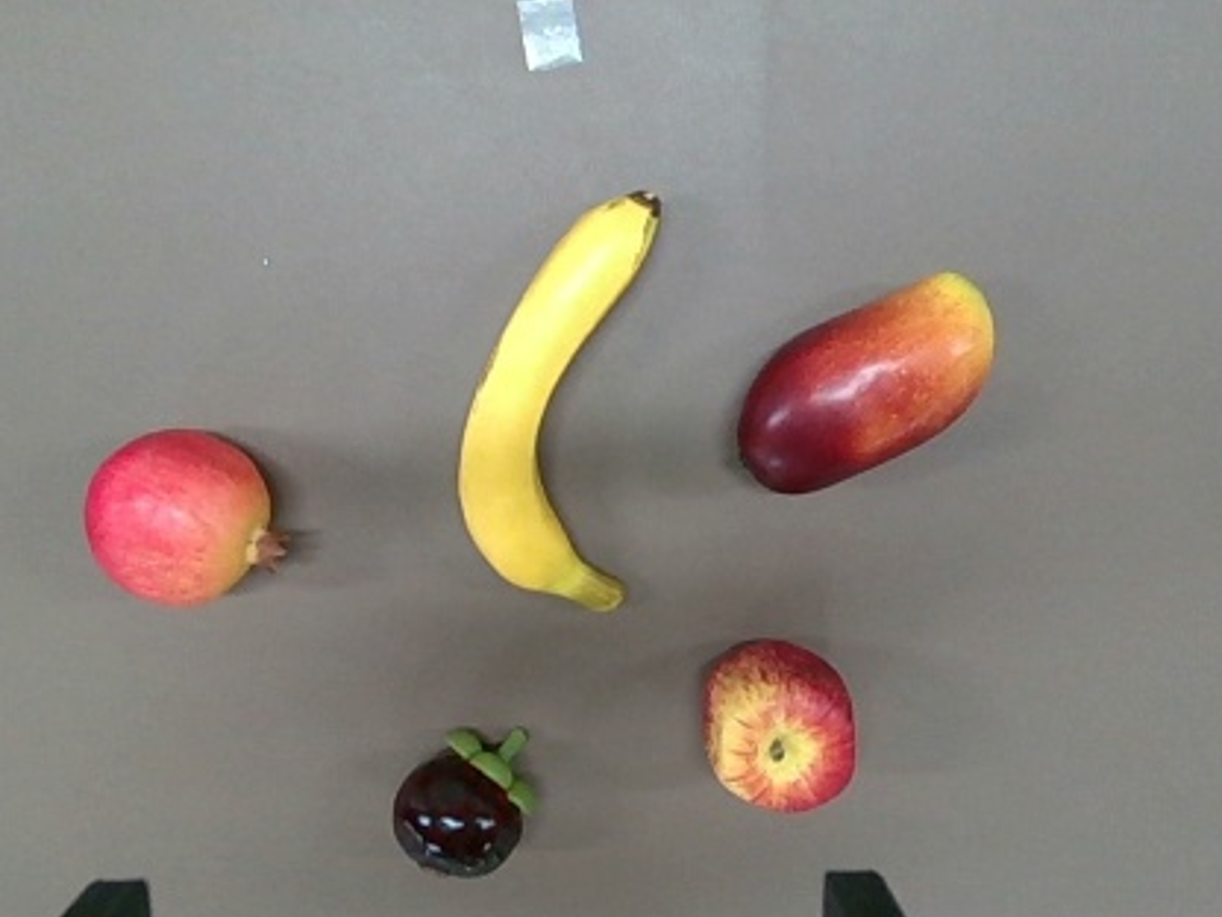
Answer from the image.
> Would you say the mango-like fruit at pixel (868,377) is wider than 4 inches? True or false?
False
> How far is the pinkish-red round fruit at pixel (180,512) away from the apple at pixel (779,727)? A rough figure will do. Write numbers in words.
Eleven inches
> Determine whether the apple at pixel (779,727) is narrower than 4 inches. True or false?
True
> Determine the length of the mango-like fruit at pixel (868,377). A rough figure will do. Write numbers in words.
Five inches
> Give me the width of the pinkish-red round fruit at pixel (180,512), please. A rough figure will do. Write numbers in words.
Three inches
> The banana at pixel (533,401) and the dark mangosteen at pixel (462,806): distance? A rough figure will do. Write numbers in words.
Seven inches
